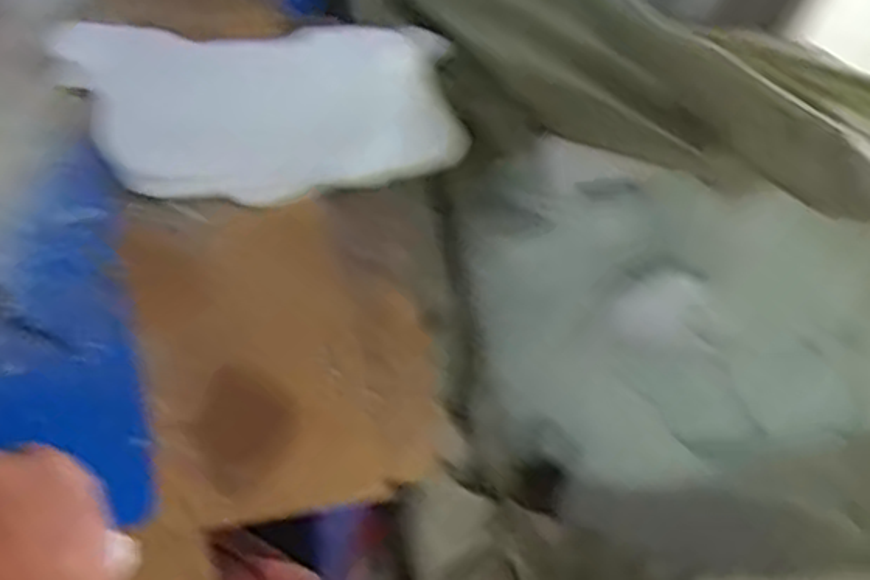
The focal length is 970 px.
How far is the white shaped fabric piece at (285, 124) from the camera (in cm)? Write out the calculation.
Edge pixels: (89, 121), (460, 124)
Real size ≈ 26.7 cm
Apparent size = √((460 − 89)² + (124 − 121)²) = 371 px
Depth = focal length × real size ÷ apparent size = 970 × 26.7 ÷ 371 = 69.8 cm
